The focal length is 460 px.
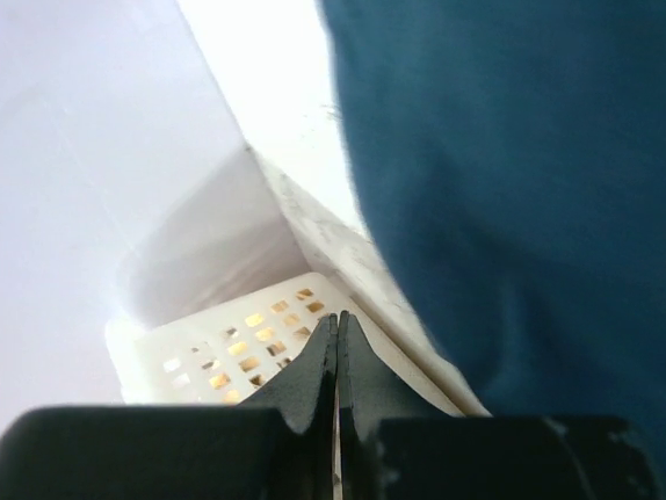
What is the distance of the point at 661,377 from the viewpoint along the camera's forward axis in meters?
0.072

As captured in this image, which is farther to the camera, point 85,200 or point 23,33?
point 85,200

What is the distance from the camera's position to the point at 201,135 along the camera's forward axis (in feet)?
0.696

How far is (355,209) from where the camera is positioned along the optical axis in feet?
0.500

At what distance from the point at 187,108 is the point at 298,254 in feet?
0.396

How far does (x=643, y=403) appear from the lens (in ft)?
0.262

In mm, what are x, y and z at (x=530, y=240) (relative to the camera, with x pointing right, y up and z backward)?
(35, 2, -78)

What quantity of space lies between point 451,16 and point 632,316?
5.3 centimetres

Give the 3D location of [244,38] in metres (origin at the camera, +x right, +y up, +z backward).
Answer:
(-0.027, 0.065, -0.141)

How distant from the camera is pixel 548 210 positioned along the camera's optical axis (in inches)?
2.77

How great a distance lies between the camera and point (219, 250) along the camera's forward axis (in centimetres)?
25.7

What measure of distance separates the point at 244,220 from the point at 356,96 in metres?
0.165

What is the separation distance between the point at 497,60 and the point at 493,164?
1.9cm

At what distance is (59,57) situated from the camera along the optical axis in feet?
0.540

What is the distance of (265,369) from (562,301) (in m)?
0.144

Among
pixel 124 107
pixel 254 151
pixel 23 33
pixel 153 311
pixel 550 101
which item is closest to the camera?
pixel 550 101

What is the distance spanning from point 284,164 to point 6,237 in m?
0.117

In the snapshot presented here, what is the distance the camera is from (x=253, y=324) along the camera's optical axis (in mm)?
219

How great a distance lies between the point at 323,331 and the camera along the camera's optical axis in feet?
0.396

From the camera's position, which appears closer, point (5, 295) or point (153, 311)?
point (5, 295)

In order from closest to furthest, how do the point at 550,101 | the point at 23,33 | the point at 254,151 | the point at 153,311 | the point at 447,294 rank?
the point at 550,101, the point at 447,294, the point at 23,33, the point at 254,151, the point at 153,311

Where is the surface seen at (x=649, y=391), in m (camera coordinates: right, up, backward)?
(0.055, -0.025, -0.076)

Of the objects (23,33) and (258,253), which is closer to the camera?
(23,33)
